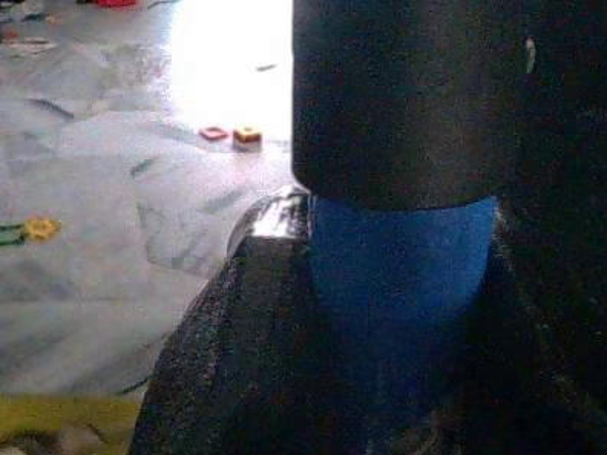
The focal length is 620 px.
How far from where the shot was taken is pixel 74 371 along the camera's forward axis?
42.91 inches

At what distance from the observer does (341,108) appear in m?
0.061

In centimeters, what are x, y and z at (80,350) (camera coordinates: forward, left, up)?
(113.1, 39.1, -21.2)

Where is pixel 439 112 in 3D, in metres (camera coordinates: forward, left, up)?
(0.059, -0.013, 0.011)

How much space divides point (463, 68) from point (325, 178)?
0.059ft

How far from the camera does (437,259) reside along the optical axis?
0.066 meters

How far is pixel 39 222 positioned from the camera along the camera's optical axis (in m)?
1.427

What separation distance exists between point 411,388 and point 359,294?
0.051 feet

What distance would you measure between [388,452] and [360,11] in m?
0.054

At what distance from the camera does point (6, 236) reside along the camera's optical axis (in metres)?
1.374

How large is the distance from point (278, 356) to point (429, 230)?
0.77 inches

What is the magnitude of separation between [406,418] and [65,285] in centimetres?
128.6

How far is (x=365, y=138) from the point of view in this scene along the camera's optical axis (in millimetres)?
61

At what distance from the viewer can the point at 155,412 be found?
2.56 inches

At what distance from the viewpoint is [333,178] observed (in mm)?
65

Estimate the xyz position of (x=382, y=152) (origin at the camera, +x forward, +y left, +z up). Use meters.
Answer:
(0.061, -0.008, 0.007)

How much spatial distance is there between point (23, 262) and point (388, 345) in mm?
1372

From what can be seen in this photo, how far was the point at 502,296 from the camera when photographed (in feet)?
0.227
